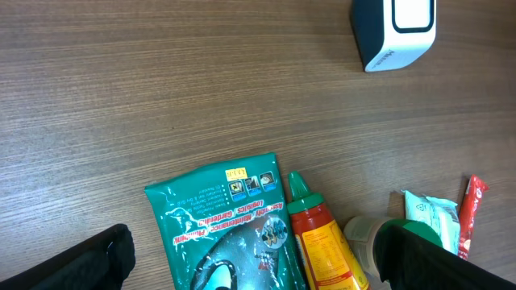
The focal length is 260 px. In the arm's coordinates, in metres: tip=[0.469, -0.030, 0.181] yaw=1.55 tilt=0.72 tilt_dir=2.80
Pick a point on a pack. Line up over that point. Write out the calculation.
Pack: pixel (219, 206)
Where the gripper would land: (210, 215)
Offset right in the picture ~ 0.009 m
Offset up in the picture ~ 0.009 m
Picture right, in the arm's axes = (cos(yaw), sin(yaw)) = (cos(1.55), sin(1.55)) = (0.021, 1.000)
Picture up, in the arm's axes = (-sin(yaw), cos(yaw)) = (-1.000, 0.021)
Move = offset right * picture right + offset up * picture up = 0.009 * (0.021, 1.000) + 0.009 * (-1.000, 0.021) = (-0.009, 0.009) m
New position = tip + move = (0.469, -0.030) + (-0.009, 0.009) = (0.460, -0.021) m
Distance to move = sqrt((-0.009)**2 + 0.009**2) = 0.013 m
Lined up already (within 0.02 m)? 0.013 < 0.02, so yes
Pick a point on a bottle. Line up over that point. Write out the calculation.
Bottle: pixel (332, 266)
Where the gripper would land: (210, 215)
Offset right in the picture ~ 0.118 m
Offset up in the picture ~ -0.047 m
Picture right, in the arm's axes = (cos(yaw), sin(yaw)) = (cos(1.55), sin(1.55)) = (0.021, 1.000)
Picture up, in the arm's axes = (-sin(yaw), cos(yaw)) = (-1.000, 0.021)
Move = offset right * picture right + offset up * picture up = 0.118 * (0.021, 1.000) + (-0.047) * (-1.000, 0.021) = (0.049, 0.117) m
New position = tip + move = (0.469, -0.030) + (0.049, 0.117) = (0.518, 0.087) m
Distance to move = sqrt(0.049**2 + 0.117**2) = 0.127 m
Lined up already (within 0.02 m)? 0.127 >= 0.02, so no
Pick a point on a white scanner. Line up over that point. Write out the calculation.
White scanner: pixel (393, 23)
Where the gripper would land: (210, 215)
Offset right in the picture ~ 0.204 m
Offset up in the picture ~ 0.229 m
Picture right, in the arm's axes = (cos(yaw), sin(yaw)) = (cos(1.55), sin(1.55)) = (0.021, 1.000)
Picture up, in the arm's axes = (-sin(yaw), cos(yaw)) = (-1.000, 0.021)
Move = offset right * picture right + offset up * picture up = 0.204 * (0.021, 1.000) + 0.229 * (-1.000, 0.021) = (-0.225, 0.209) m
New position = tip + move = (0.469, -0.030) + (-0.225, 0.209) = (0.244, 0.179) m
Distance to move = sqrt((-0.225)**2 + 0.209**2) = 0.307 m
Lined up already (within 0.02 m)? 0.307 >= 0.02, so no
